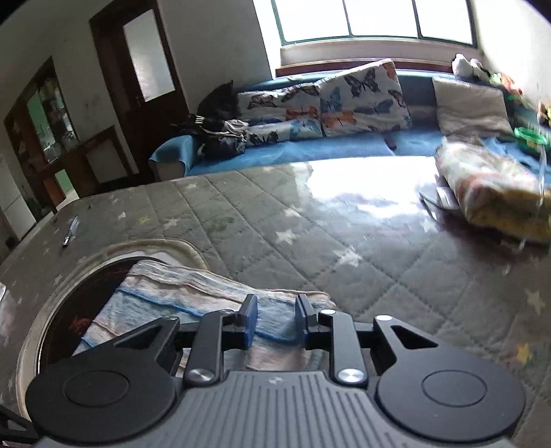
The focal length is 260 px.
**Please tell me the depth of the point at (357, 148) as seen from the camera.**
1.2 m

**In this picture, how far from the camera is the point at (129, 266)?**
0.3 m

**Please determine how far apart the point at (379, 74) and the point at (349, 39) are.**
0.9 m

**the point at (134, 98) vs the point at (212, 386), which is further away**
the point at (134, 98)

**Report the point-to-point distance between the point at (212, 386) and the point at (134, 98).**
3.0 m

**Any idea how far the point at (357, 148) is from the point at (224, 70)?**
1.3 m

**what depth is the point at (349, 39) at**
1.8 m

**which of the point at (224, 70) and the point at (379, 74) does the camera see from farther away**
the point at (224, 70)

